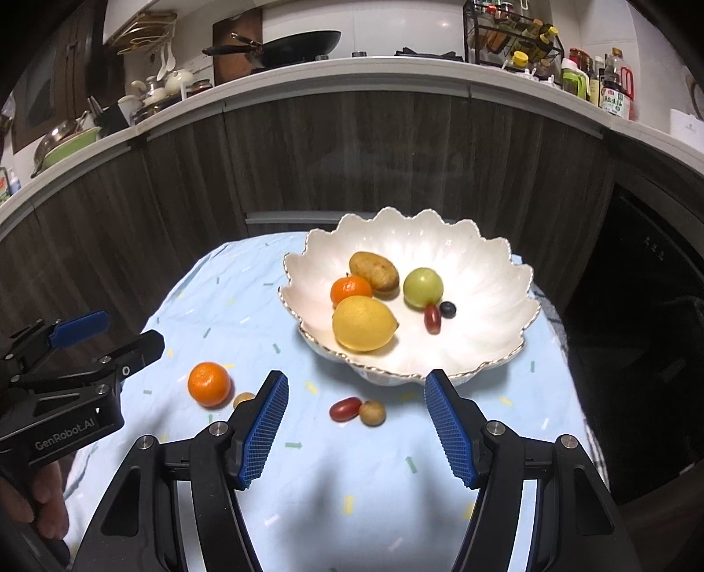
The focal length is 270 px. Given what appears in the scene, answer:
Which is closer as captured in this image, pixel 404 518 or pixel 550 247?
pixel 404 518

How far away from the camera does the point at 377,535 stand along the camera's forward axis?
146 mm

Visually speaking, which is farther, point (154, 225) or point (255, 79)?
point (154, 225)

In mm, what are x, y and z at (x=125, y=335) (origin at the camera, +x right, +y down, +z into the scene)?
(-770, 106, 659)

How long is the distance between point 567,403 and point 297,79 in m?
0.71

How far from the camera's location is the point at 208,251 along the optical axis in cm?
83.1

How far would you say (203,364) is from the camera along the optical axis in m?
0.23

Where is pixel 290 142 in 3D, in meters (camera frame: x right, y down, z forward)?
(-0.155, -0.381, 0.550)

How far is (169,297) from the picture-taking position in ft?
1.14

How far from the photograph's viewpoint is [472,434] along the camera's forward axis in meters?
0.07

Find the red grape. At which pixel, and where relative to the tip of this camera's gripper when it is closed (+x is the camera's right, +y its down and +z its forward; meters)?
(346,408), offset (-0.010, 0.055, 0.095)

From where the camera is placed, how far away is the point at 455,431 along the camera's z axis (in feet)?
0.26

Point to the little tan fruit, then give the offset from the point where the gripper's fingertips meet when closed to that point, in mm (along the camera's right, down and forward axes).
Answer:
(372,412), offset (13, 55, 85)

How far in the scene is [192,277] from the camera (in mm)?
388

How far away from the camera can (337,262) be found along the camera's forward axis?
0.36 meters

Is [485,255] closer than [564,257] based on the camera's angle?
Yes

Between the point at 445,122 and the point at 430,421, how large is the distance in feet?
1.82

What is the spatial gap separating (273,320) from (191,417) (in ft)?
0.50

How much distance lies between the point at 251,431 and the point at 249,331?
0.25m
